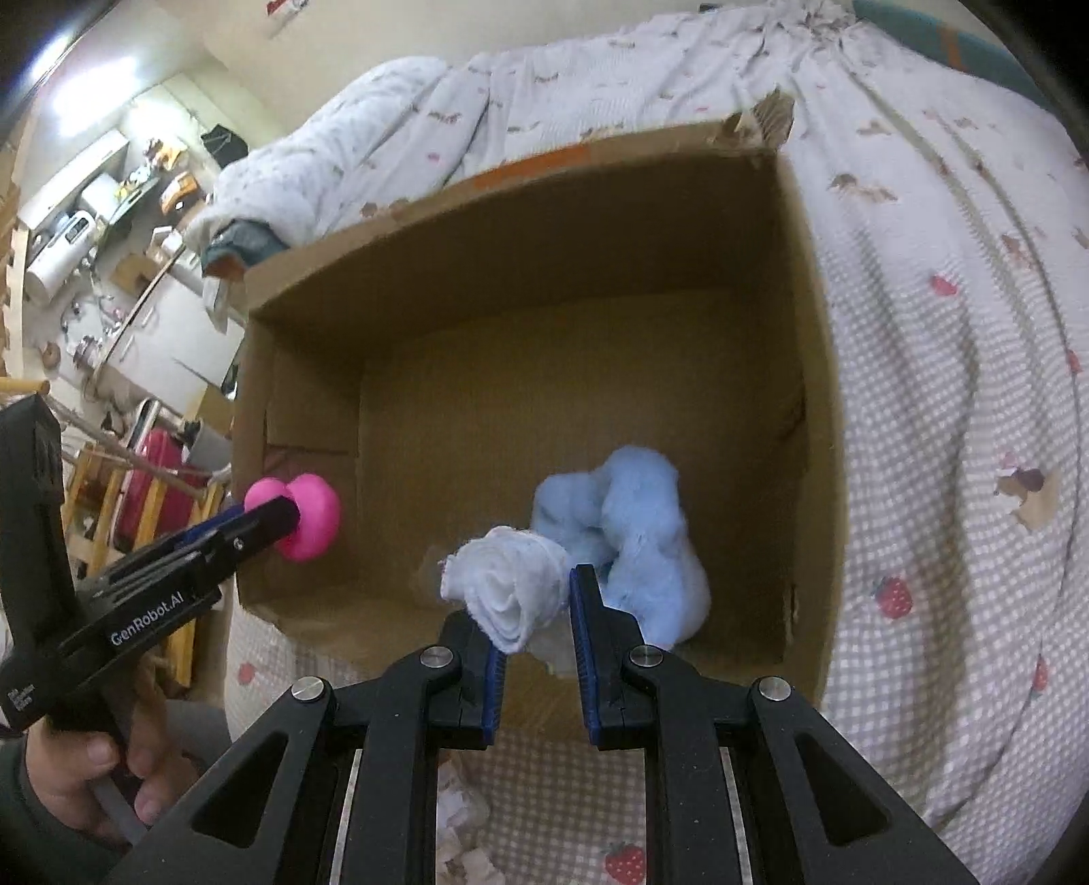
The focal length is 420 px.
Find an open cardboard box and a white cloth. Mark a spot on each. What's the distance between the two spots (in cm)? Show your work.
Open cardboard box: at (518, 225), depth ≈ 14.7 cm
White cloth: at (511, 586), depth ≈ 9.7 cm
Offset across the image ≈ 12.6 cm
Depth offset = 14.7 - 9.7 = 5.0 cm
Distance = sqrt(offset across the image^2 + depth offset^2) = sqrt(12.6^2 + 5.0^2) = 13.6 cm
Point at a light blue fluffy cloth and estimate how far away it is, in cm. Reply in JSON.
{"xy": [627, 538], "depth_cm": 14.8}
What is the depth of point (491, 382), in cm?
24.3
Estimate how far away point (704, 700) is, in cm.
6.3
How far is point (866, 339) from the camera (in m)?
0.184
